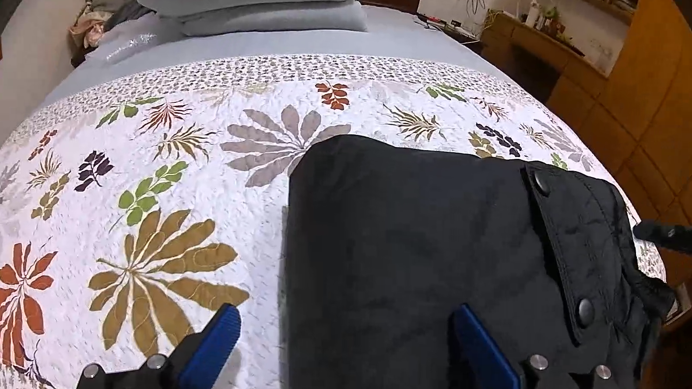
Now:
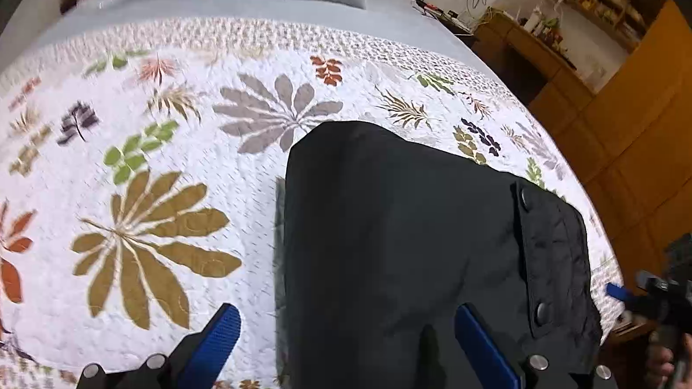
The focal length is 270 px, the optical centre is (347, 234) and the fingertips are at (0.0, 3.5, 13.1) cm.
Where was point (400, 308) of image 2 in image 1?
[405, 318]
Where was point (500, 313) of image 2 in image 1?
[529, 320]
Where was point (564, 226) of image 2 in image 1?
[597, 202]
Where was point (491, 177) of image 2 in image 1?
[497, 168]
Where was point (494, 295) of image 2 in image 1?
[519, 300]
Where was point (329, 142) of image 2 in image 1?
[320, 160]
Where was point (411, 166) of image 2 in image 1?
[406, 171]
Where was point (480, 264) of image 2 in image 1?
[496, 269]
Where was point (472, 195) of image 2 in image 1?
[480, 194]
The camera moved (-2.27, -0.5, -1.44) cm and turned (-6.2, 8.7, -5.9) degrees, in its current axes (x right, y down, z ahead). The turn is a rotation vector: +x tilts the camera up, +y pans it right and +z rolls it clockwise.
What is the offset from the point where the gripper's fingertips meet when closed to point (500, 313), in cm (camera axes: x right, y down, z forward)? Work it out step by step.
In image 1: (529, 320)
Lens distortion: too large to triangulate
Depth by eye ≈ 14.5 cm
Right of the camera ≈ 9.7 cm
Down from the camera ≈ 5.0 cm
Offset = (right, down, depth) - fingertips = (9.7, 5.0, 14.5) - (0.0, 3.5, 13.1) = (9.7, 1.5, 1.4) cm
Between the fingers? no
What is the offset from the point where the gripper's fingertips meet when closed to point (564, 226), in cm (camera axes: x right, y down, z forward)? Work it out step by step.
In image 1: (597, 202)
Lens distortion: too large to triangulate
Depth by eye ≈ 19.2 cm
Right of the camera ≈ 20.4 cm
Down from the camera ≈ -0.7 cm
Offset = (right, down, depth) - fingertips = (20.4, -0.7, 19.2) - (0.0, 3.5, 13.1) = (20.4, -4.2, 6.1) cm
Between the fingers? no
